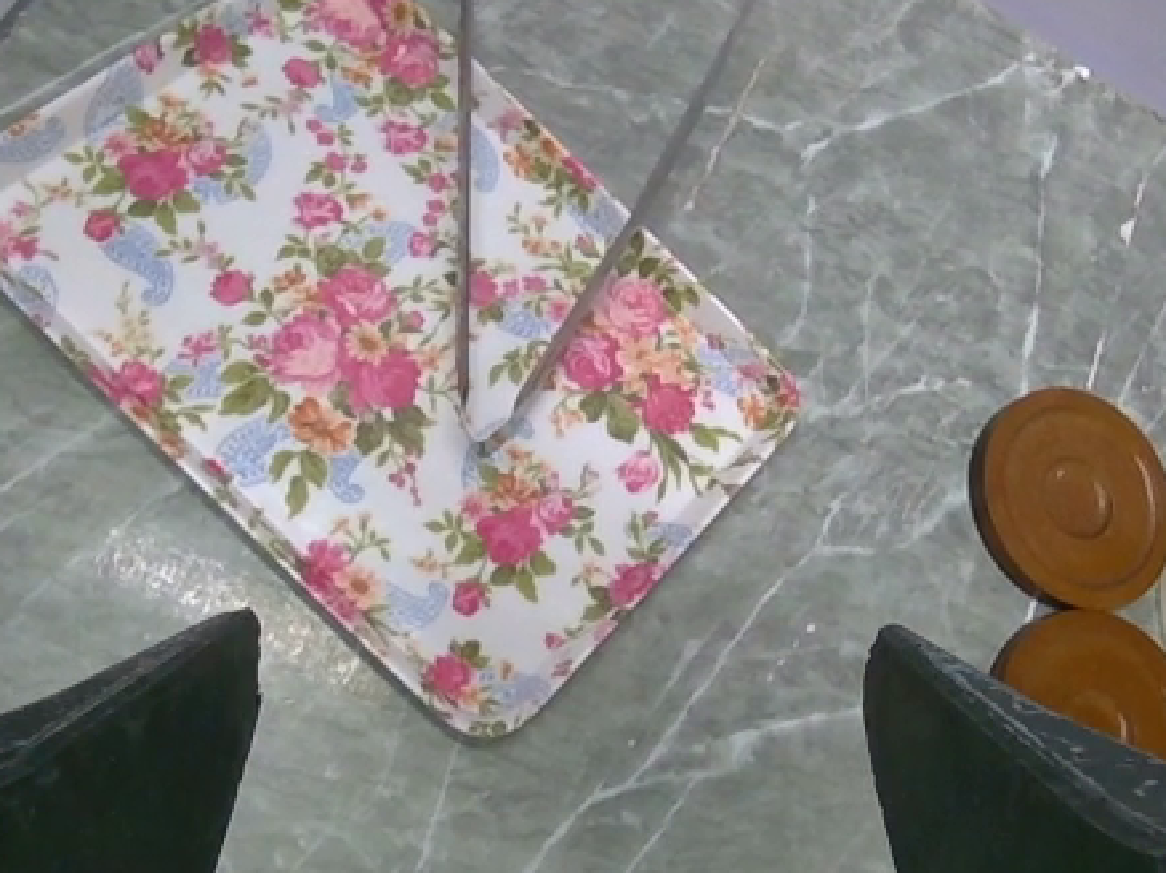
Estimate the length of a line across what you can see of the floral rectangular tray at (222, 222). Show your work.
Real span ≈ 30.1 cm
Edges: (123, 59), (650, 586)
Span in pixels = √((650 - 123)² + (586 - 59)²) = 745 px
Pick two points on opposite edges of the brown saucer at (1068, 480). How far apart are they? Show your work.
Real span ≈ 10.8 cm
Edges: (1071, 389), (1071, 605)
Span in pixels = 605 - 389 = 216 px
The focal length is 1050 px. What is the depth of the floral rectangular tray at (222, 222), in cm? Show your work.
Distance from the camera = focal length × real span / span in pixels = 1050 × 30.1 / 745 = 42.4 cm
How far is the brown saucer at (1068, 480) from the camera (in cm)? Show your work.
Distance from the camera = focal length × real span / span in pixels = 1050 × 10.8 / 216 = 52.5 cm
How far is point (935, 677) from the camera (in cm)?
11.9
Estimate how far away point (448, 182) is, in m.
0.449
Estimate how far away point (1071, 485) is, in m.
0.498
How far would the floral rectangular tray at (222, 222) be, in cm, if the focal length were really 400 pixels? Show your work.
Distance from the camera = focal length × real span / span in pixels = 400 × 30.1 / 745 = 16.2 cm
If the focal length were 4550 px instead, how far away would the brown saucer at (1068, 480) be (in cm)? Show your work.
Distance from the camera = focal length × real span / span in pixels = 4550 × 10.8 / 216 = 227.5 cm
